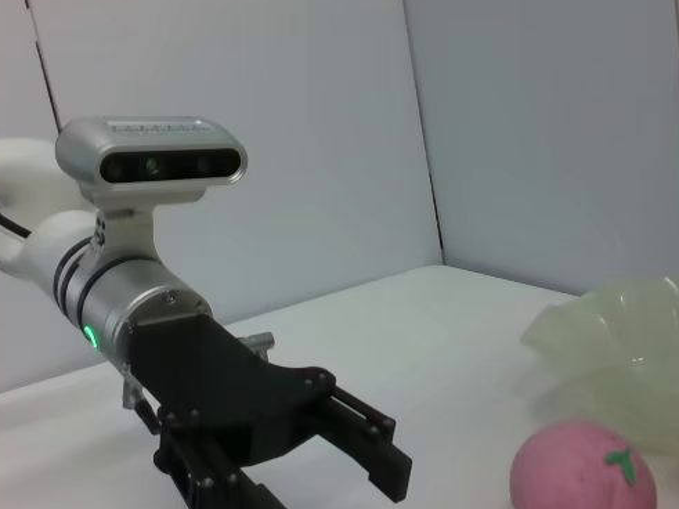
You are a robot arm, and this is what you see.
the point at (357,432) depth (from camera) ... 36.7 cm
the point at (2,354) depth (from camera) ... 83.2 cm
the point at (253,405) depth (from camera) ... 35.6 cm
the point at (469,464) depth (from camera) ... 50.9 cm
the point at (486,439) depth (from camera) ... 53.7 cm
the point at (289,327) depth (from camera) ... 86.4 cm
